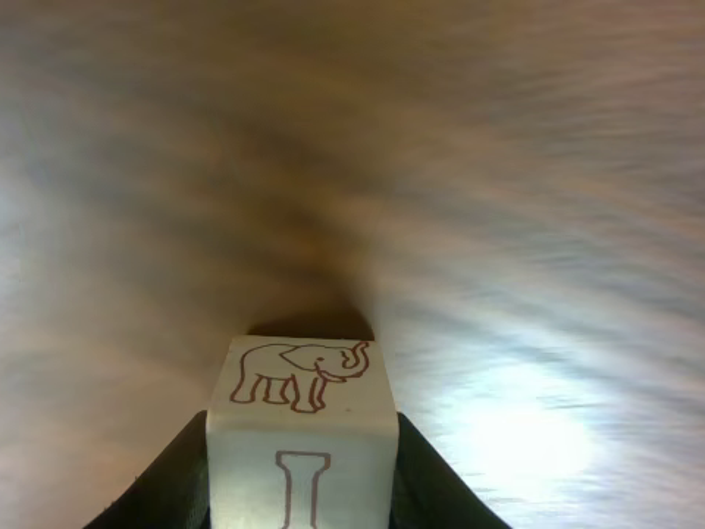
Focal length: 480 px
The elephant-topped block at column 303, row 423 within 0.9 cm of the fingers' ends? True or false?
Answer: false
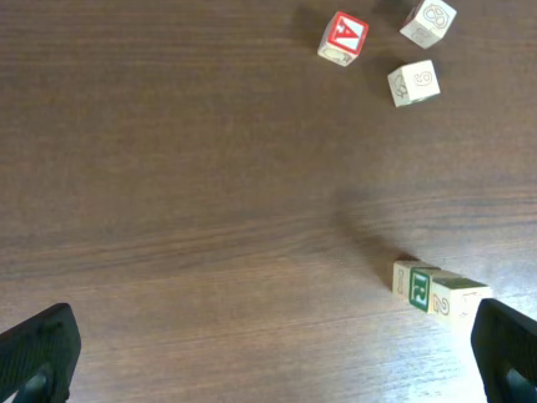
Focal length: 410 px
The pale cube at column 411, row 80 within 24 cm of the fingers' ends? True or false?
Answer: false
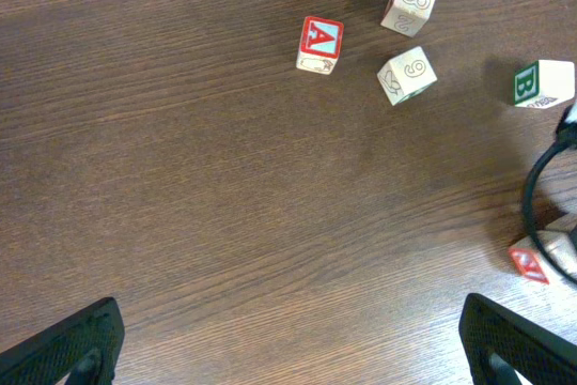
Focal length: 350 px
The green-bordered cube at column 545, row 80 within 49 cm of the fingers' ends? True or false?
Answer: true
